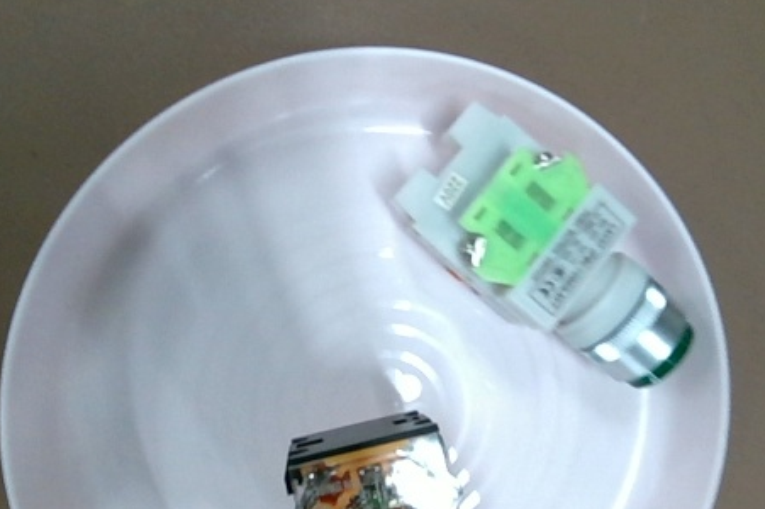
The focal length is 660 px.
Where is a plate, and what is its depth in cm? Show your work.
Position in the image: (231, 296)
Opposite edges: (5, 356), (724, 337)
Apparent span = √((724 − 5)² + (356 − 337)²) = 719 px
Actual span ≈ 18.0 cm
Distance from the camera = focal length × actual span / apparent span = 660 × 18.0 / 719 = 16.5 cm
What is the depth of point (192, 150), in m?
0.159
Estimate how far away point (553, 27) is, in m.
0.182
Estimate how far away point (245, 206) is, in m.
0.167
